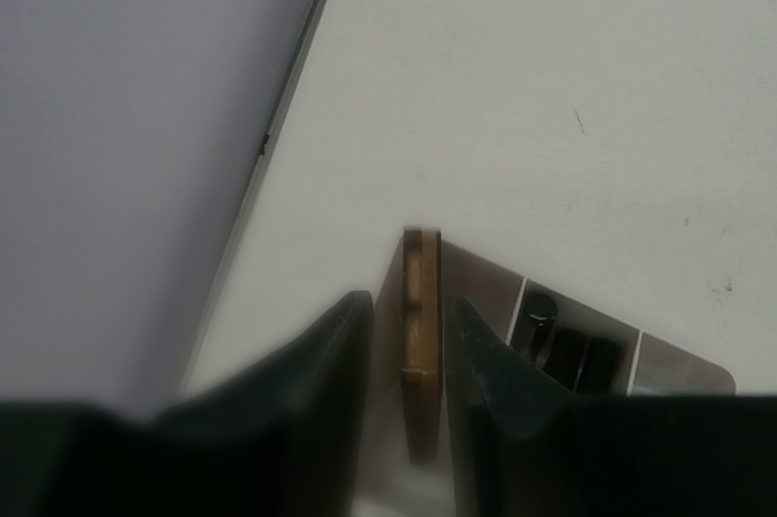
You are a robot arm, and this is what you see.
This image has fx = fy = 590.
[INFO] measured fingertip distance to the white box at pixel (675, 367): 16.5cm
